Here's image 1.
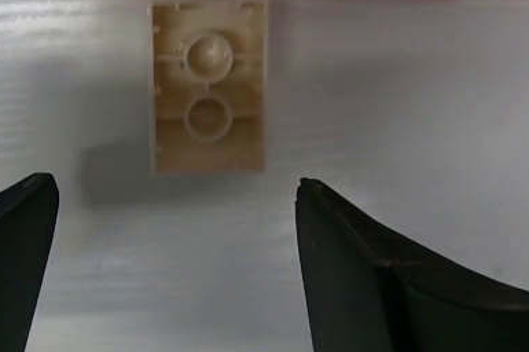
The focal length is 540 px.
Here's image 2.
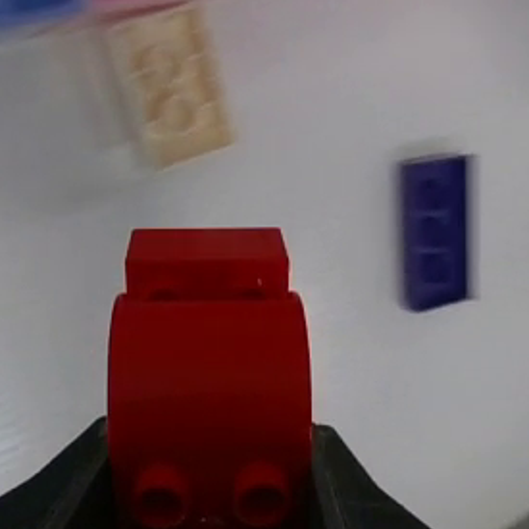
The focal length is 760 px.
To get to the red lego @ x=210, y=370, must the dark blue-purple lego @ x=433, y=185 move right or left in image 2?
Left
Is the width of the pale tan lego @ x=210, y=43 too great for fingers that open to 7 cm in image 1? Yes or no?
No
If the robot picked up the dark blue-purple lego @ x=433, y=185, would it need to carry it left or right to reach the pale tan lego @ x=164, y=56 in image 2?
Left
